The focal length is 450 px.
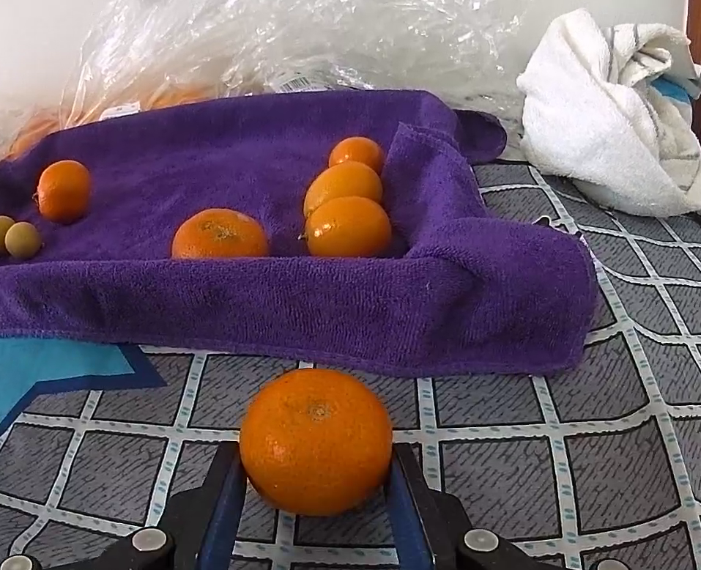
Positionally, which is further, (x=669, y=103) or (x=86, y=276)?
(x=669, y=103)

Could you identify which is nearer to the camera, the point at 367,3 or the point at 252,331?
the point at 252,331

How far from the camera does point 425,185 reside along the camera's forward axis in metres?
0.210

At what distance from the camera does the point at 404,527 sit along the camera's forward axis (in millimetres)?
87

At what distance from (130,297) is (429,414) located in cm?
11.9

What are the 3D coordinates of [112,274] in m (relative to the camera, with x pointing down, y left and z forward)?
(-0.006, 0.091, 0.158)

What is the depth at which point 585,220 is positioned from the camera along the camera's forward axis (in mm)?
225

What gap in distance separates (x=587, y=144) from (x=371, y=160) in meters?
0.124

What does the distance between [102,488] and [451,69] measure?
399 mm

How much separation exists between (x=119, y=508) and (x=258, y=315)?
8.3 cm

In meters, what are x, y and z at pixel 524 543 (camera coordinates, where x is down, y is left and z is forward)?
(0.071, -0.051, 0.107)

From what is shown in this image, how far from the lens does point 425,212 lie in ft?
0.640

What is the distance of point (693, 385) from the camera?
5.35 inches

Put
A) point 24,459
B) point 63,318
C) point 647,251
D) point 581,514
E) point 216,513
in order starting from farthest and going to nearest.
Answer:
point 647,251, point 63,318, point 24,459, point 581,514, point 216,513

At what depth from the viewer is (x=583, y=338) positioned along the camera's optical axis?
15.0 cm

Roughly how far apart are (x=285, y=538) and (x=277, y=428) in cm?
3.9

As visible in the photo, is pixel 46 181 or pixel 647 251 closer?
pixel 647 251

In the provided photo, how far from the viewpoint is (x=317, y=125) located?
12.16 inches

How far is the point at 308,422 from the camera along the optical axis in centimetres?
10.2

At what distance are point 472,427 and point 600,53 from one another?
0.250 meters

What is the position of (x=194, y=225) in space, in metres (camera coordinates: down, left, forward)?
(-0.026, 0.064, 0.179)

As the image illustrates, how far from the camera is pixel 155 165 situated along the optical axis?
308mm

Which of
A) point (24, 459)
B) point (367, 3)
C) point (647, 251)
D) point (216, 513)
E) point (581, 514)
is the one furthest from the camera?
point (367, 3)
